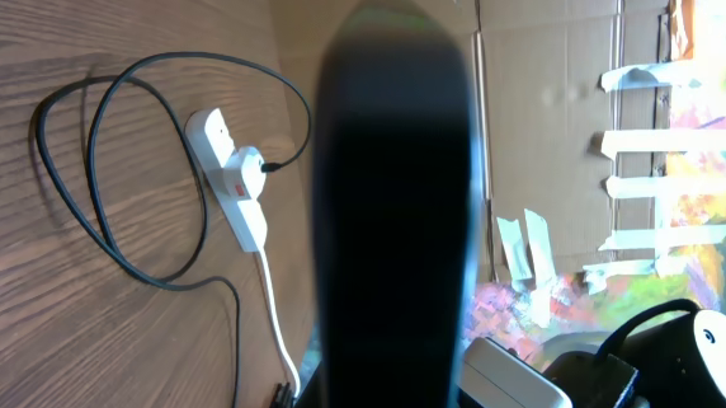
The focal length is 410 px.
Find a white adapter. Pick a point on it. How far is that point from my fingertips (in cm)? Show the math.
Where the fingertips would meet: at (380, 350), depth ≈ 9.5 cm
White adapter: at (232, 167), depth ≈ 48.6 cm
Forward = object depth − fingertip depth = 48.6 − 9.5 = 39.1 cm
Right of the fingertips ≈ -17.8 cm
Down from the fingertips ≈ -7.8 cm
Total distance = √(forward² + right² + down²) = √(39.1² + (-17.8)² + (-7.8)²) = 43.7 cm
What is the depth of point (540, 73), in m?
0.917
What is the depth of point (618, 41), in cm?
89.5
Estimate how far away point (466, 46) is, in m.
0.903
